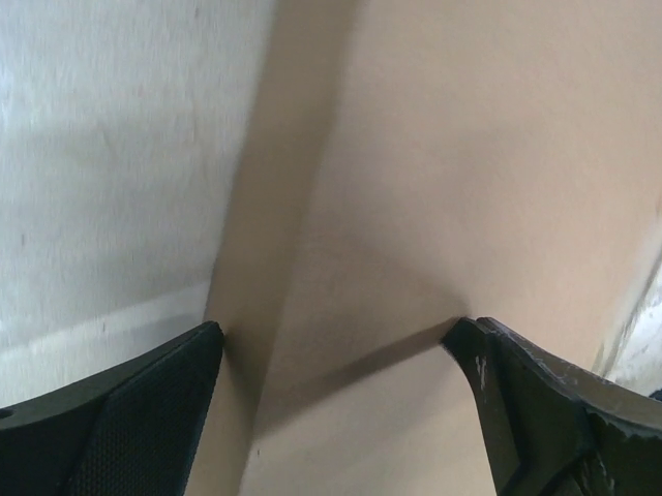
<question>What's the depth to the spot at pixel (392, 159)? A rough figure will do. Reply in plain English.</question>
<answer>12 cm from the camera.</answer>
<question>depth of the spot at pixel (88, 186)
A rough figure will do. Reply in plain English.</question>
<answer>Estimated at 15 cm.</answer>
<question>Find the distance between the spot at pixel (55, 329) and the camera. A rough figure will do. Reply in plain English.</question>
<answer>About 16 cm from the camera.</answer>
<question>distance from camera to the spot at pixel (134, 330)? A rough figure will do. Reply in plain English.</question>
<answer>Approximately 17 cm.</answer>
<question>distance from camera to the spot at pixel (203, 152)? A rough figure will do. Reply in plain English.</question>
<answer>Roughly 16 cm from the viewpoint.</answer>
<question>How far is the spot at pixel (66, 22) from where the picture was taken? A rough figure will do. Reply in plain English.</question>
<answer>It's roughly 13 cm from the lens.</answer>
<question>Say the depth of the spot at pixel (47, 343). A rough figure will do. Reply in plain English.</question>
<answer>Approximately 16 cm.</answer>
